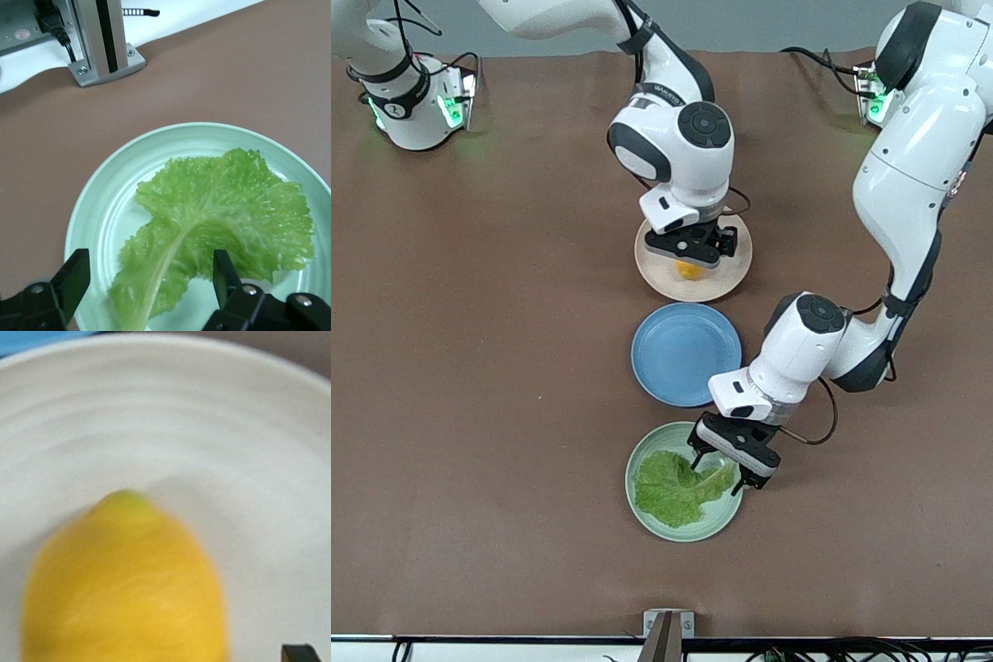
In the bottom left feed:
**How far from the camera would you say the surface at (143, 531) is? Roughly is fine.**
It's 18cm away.

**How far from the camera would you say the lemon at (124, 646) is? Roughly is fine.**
It's 18cm away.

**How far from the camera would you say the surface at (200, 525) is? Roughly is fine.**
It's 21cm away.

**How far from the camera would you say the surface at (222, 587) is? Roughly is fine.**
It's 21cm away.

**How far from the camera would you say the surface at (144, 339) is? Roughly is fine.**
It's 17cm away.

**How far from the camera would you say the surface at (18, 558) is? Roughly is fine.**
It's 21cm away.

